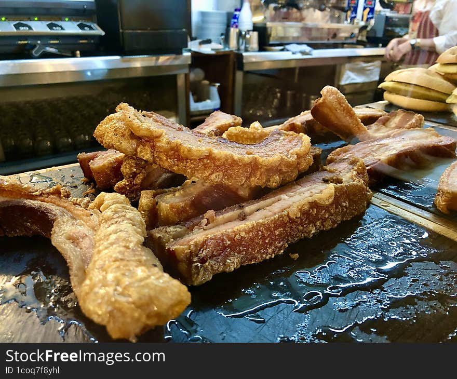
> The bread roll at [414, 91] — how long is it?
Roughly 12.0 cm.
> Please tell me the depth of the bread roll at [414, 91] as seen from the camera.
Roughly 92.5 cm.
